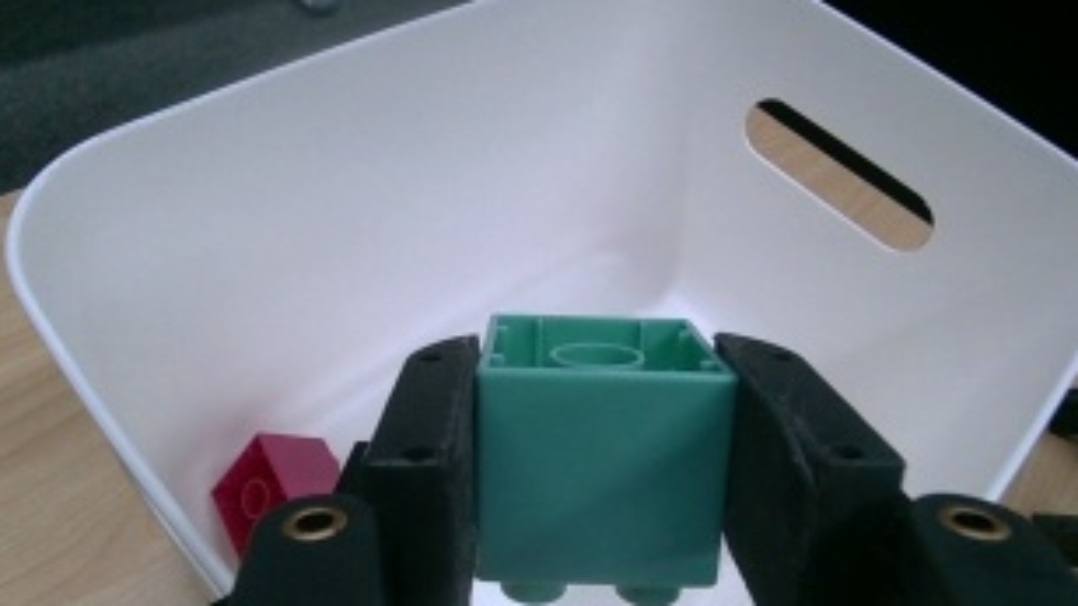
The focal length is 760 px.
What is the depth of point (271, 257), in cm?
22.3
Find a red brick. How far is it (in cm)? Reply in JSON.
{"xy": [271, 481], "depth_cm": 24.3}
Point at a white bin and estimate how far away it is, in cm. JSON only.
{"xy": [358, 162], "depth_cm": 22.6}
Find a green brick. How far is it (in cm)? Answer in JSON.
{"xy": [603, 464], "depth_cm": 9.5}
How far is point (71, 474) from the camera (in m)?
0.268
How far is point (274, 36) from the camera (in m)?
1.496
